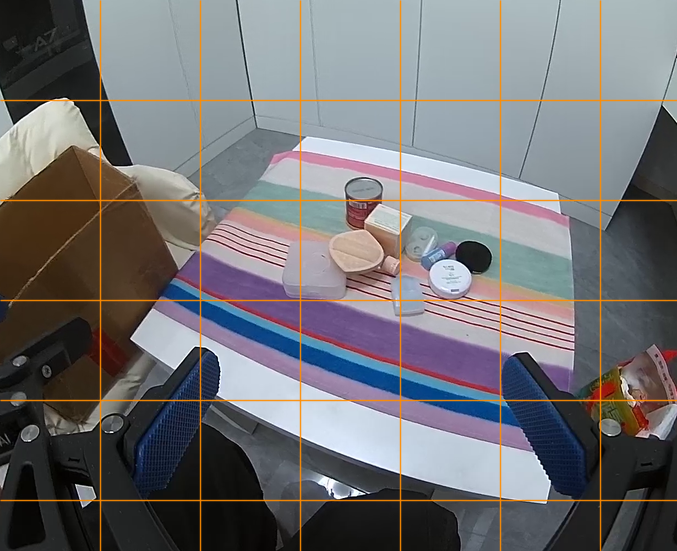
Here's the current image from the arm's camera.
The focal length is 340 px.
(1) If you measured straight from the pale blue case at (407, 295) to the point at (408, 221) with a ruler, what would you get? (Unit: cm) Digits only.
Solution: 10.2
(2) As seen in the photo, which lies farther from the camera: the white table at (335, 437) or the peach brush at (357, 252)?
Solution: peach brush
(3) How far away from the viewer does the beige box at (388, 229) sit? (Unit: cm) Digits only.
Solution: 43.6
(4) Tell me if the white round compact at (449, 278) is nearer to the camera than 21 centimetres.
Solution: No.
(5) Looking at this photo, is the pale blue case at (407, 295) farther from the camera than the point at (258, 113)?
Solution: No.
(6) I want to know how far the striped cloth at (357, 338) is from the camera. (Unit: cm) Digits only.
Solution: 39.6
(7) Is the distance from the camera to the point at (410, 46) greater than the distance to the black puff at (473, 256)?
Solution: Yes.
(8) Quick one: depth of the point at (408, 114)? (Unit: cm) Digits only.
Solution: 124.1
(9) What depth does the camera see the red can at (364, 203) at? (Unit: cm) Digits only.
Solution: 46.7
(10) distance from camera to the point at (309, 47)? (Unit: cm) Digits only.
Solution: 121.7
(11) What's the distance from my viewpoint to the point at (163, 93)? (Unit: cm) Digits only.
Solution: 113.1
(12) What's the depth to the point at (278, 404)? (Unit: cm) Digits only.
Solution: 35.0
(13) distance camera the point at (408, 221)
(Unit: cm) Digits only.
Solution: 44.2
